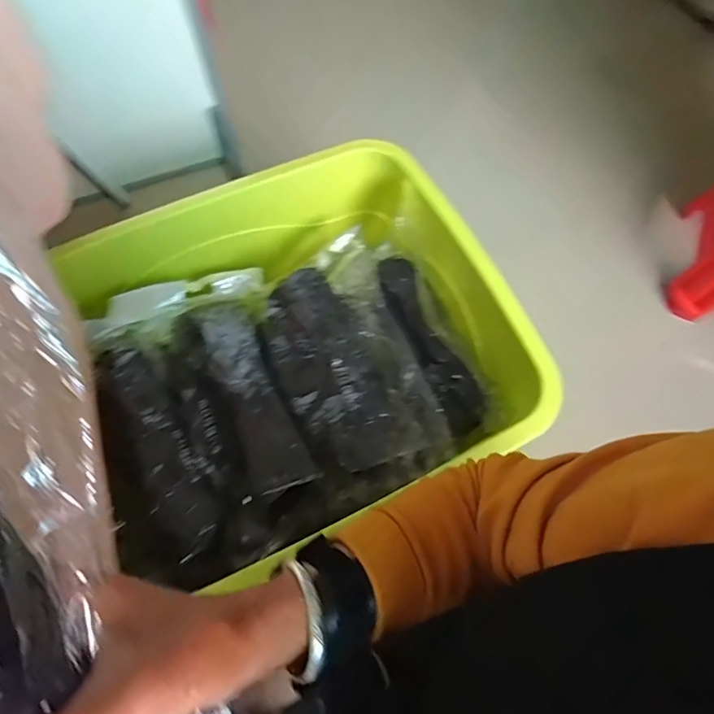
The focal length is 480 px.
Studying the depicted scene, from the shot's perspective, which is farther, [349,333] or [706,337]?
[706,337]

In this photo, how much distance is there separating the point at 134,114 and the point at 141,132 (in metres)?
0.054

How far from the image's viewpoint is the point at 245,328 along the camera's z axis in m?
0.717

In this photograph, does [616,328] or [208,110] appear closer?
[208,110]

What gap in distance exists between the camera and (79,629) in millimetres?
188

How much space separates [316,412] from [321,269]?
27.7cm

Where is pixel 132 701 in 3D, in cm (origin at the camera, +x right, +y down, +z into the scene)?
(-8.3, 12.8, 17.9)

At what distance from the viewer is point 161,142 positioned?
1.184m

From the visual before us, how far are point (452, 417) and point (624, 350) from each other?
122.3 centimetres

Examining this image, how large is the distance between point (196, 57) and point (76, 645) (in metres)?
1.169

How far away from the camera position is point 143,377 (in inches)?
26.50

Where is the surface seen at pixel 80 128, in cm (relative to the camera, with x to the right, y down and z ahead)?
(-60.3, -49.7, 104.8)

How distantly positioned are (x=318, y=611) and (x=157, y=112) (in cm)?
119.3

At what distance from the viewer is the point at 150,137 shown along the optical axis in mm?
1160

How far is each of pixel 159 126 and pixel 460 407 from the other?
98.0cm

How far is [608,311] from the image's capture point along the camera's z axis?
169.7 cm

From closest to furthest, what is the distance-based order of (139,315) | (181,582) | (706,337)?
(181,582) < (139,315) < (706,337)

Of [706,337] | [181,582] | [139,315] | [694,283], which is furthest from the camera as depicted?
[706,337]

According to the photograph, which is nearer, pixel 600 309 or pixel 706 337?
pixel 706 337

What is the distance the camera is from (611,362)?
1.723 metres

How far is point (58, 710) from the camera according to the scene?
6.67 inches

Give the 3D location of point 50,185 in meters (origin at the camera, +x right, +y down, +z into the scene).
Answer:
(-0.414, -0.231, 0.649)

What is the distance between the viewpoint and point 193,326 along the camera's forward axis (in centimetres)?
73.3
